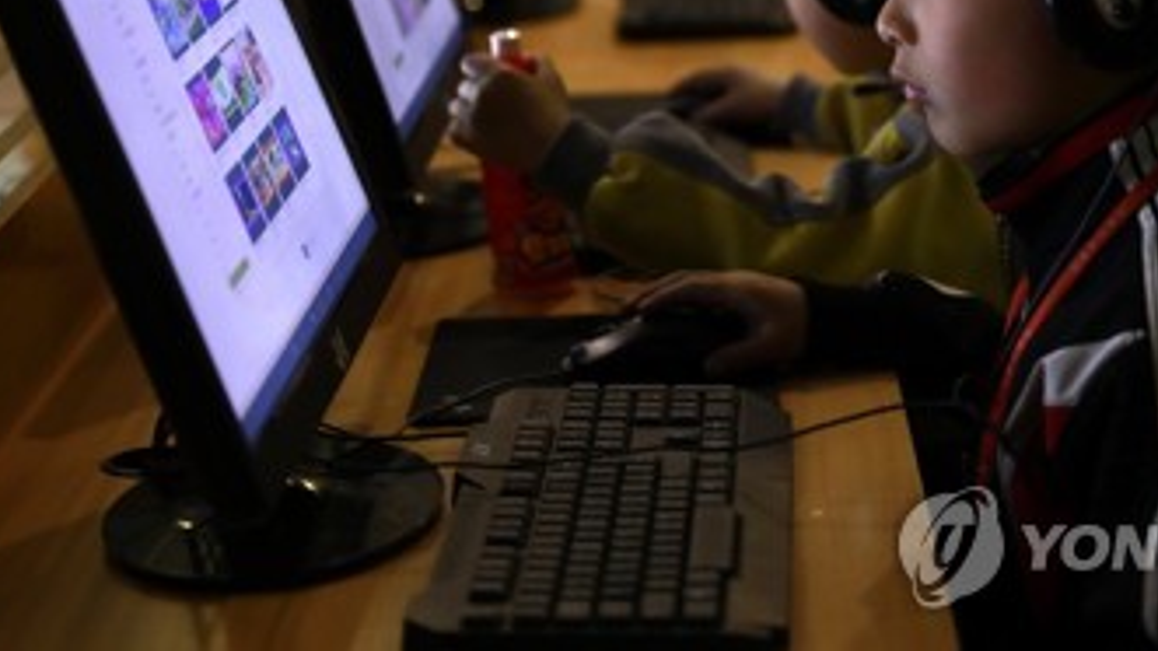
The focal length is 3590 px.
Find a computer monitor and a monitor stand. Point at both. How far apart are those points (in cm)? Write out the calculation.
Computer monitor: pixel (197, 183), depth ≈ 170.4 cm
Monitor stand: pixel (292, 533), depth ≈ 180.6 cm
Gap across the image ≈ 18.3 cm
Depth gap = 180.6 − 170.4 = 10.2 cm
Straight-line distance = √(gap across the image² + depth gap²) = √(18.3² + 10.2²) = 21.0 cm
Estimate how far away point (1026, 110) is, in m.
1.904
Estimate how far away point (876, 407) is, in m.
1.963
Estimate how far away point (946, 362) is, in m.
2.022
